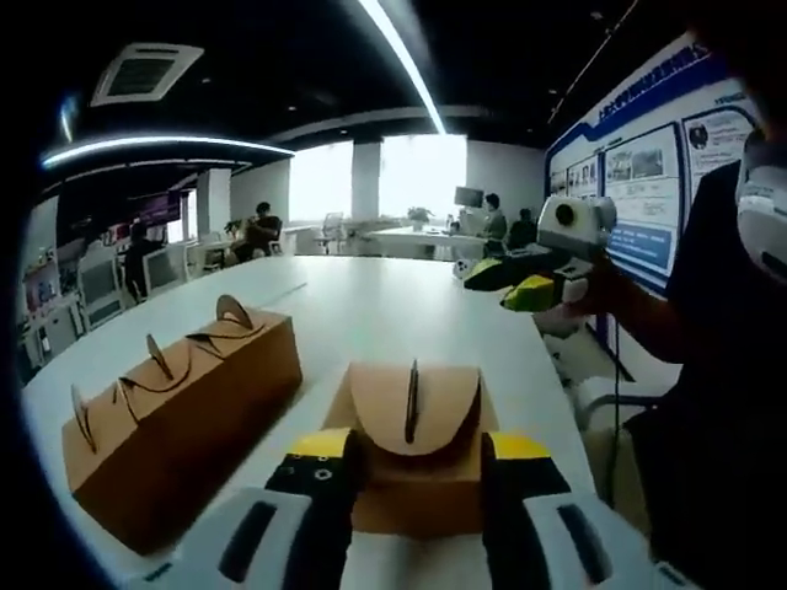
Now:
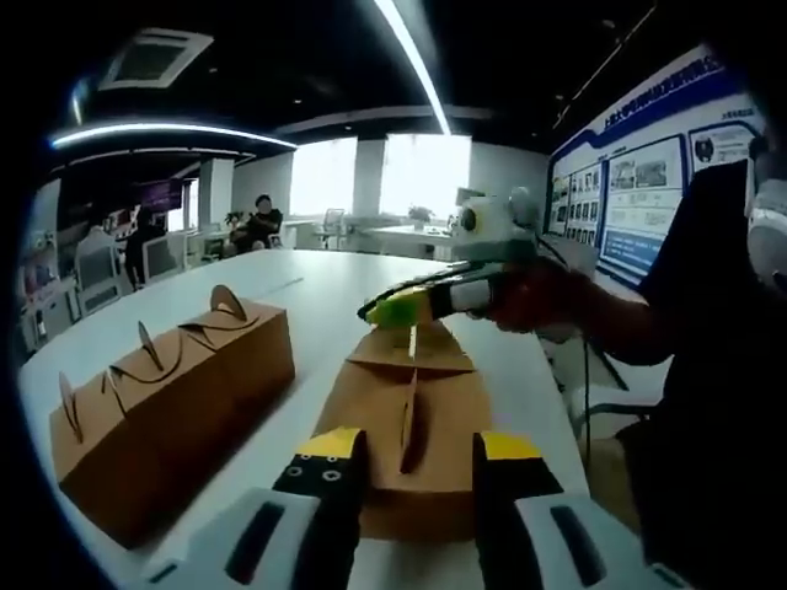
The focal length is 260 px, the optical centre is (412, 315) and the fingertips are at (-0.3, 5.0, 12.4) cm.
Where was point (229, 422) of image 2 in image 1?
[238, 428]
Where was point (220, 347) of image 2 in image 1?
[228, 355]
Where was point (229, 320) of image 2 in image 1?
[235, 328]
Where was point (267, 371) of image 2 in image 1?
[274, 377]
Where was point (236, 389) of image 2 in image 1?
[245, 395]
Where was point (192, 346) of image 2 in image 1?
[200, 355]
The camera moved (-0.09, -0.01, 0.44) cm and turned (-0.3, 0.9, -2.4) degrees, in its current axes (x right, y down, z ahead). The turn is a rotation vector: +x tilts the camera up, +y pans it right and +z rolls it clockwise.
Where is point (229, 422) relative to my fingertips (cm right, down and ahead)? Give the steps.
Match in image 1: (238, 428)
Lens distortion: too large to triangulate
Depth by eye ≈ 17.7 cm
Right of the camera ≈ -16.6 cm
Down from the camera ≈ 9.6 cm
Offset = (right, down, depth) − fingertips = (-16.6, 9.6, 17.7) − (-0.3, 5.0, 12.4) = (-16.3, 4.6, 5.3) cm
Would the fingertips close on that exact spot? no
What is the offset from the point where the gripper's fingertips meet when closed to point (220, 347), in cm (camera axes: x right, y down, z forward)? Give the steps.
Match in image 1: (228, 355)
Lens distortion: too large to triangulate
Depth by eye ≈ 17.0 cm
Right of the camera ≈ -15.8 cm
Down from the camera ≈ 2.6 cm
Offset = (right, down, depth) − fingertips = (-15.8, 2.6, 17.0) − (-0.3, 5.0, 12.4) = (-15.5, -2.4, 4.6) cm
Would the fingertips close on that exact spot? no
